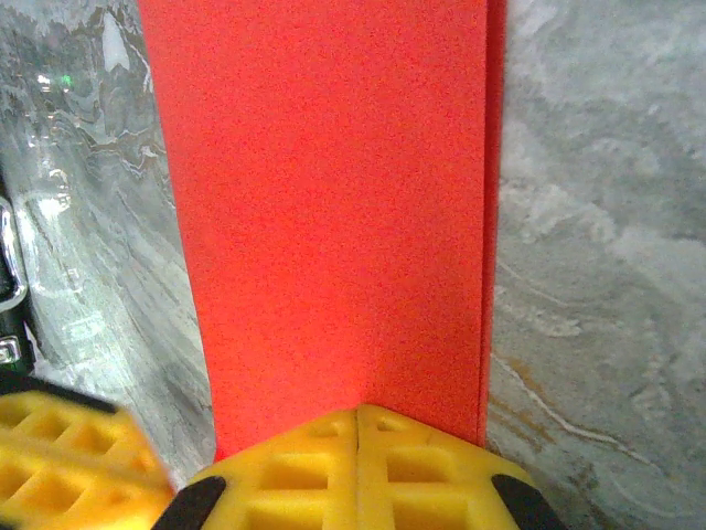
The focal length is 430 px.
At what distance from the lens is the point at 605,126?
0.051 meters

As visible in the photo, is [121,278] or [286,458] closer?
[286,458]

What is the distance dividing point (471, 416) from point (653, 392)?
2.8cm

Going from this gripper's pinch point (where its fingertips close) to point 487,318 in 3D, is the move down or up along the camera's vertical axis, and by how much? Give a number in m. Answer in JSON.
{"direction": "up", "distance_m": 0.027}

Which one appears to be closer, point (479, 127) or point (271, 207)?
point (479, 127)

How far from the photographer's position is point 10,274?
365 millimetres

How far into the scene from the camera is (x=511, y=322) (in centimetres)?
6.5

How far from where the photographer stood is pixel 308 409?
10.7 cm

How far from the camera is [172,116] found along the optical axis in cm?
12.0

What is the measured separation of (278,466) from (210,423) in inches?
3.87

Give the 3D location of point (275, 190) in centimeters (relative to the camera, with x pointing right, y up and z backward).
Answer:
(-1.7, 1.7, -9.5)

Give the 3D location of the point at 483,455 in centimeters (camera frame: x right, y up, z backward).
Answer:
(2.1, -3.1, -6.9)

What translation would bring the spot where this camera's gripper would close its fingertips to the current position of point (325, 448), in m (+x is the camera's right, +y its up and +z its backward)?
(-0.006, 0.005, 0.021)

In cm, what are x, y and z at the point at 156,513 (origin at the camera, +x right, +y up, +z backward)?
(-5.3, -6.7, -11.4)

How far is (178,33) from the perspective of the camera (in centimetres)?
10.7

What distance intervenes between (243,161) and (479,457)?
7.9 centimetres

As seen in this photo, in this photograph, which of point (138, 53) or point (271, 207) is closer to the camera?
point (271, 207)

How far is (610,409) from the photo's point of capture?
2.27 inches

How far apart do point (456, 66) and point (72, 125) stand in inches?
7.64

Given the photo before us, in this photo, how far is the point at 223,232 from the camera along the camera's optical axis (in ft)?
0.376

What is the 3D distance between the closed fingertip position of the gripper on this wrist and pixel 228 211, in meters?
0.062

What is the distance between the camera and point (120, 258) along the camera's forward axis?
18.5cm

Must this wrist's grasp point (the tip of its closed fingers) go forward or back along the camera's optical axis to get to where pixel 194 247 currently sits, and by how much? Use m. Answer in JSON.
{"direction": "forward", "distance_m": 0.036}

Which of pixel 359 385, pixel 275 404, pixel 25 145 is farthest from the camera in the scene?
pixel 25 145

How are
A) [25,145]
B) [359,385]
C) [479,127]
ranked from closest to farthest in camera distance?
[479,127] → [359,385] → [25,145]

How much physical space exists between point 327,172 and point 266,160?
0.063 feet

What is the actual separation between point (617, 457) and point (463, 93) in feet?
0.180
